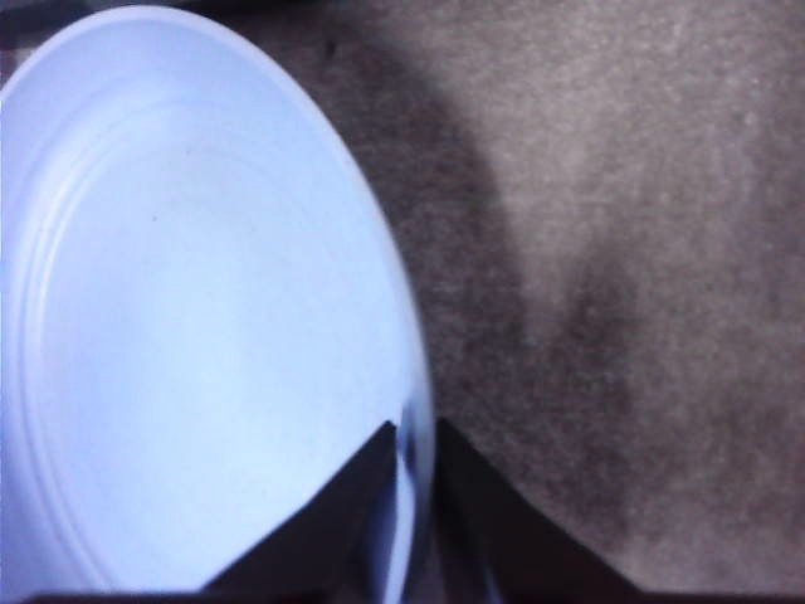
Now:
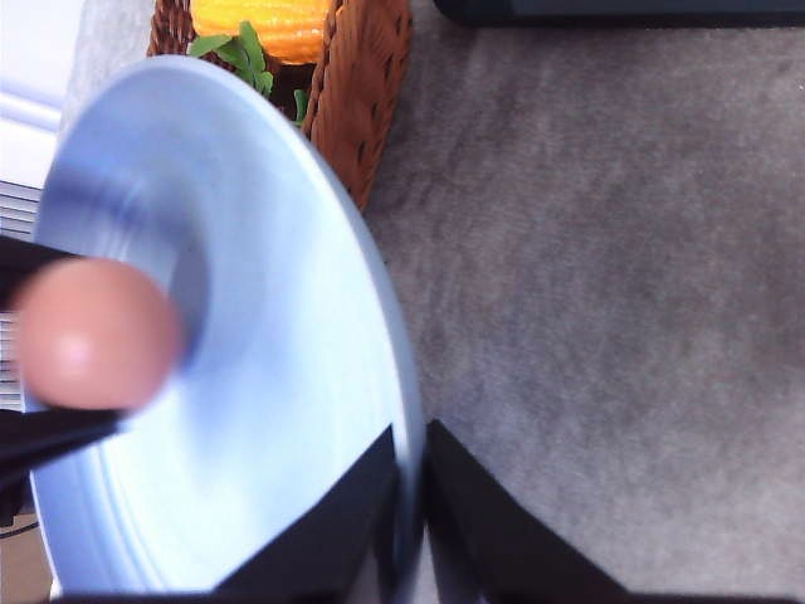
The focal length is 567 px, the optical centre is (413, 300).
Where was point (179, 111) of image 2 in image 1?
out of view
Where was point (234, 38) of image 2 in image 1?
out of view
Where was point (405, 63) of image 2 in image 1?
out of view
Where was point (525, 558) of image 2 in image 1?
on the gripper
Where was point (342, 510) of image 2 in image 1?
on the gripper
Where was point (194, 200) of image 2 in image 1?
out of view
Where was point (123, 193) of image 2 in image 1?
out of view
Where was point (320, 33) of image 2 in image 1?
out of view
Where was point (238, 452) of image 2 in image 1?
out of view
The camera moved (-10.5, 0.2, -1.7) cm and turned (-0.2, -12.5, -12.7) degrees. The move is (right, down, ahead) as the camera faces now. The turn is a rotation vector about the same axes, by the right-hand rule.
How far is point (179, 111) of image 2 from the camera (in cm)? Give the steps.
In image 1: out of view, so can't triangulate
Estimated depth ≈ 15.8 cm
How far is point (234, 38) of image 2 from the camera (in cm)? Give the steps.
In image 1: out of view, so can't triangulate
Estimated depth ≈ 29.5 cm
